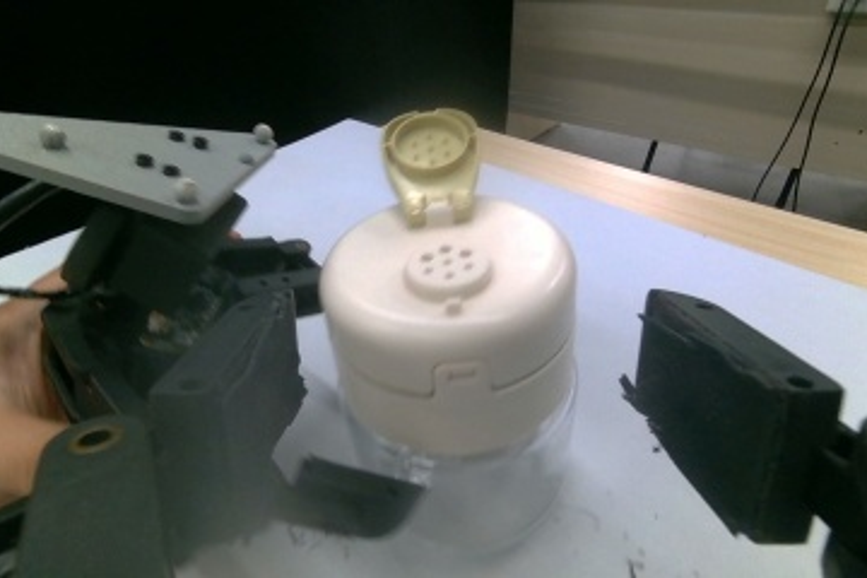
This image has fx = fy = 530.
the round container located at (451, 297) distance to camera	13.7 cm
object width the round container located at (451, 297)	7.1 cm
